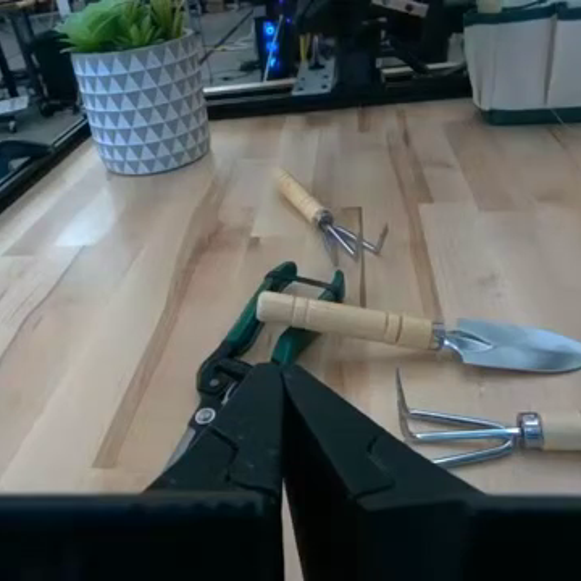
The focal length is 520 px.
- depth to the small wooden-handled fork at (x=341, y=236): 394 millimetres
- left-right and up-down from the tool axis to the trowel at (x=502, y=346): 129 millimetres to the right and 61 millimetres down
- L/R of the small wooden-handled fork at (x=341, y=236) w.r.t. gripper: right
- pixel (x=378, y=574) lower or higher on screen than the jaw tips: lower
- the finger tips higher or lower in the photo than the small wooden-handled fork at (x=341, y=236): lower
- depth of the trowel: 268 millimetres
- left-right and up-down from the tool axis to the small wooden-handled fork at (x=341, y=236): 71 millimetres to the right and 37 millimetres down
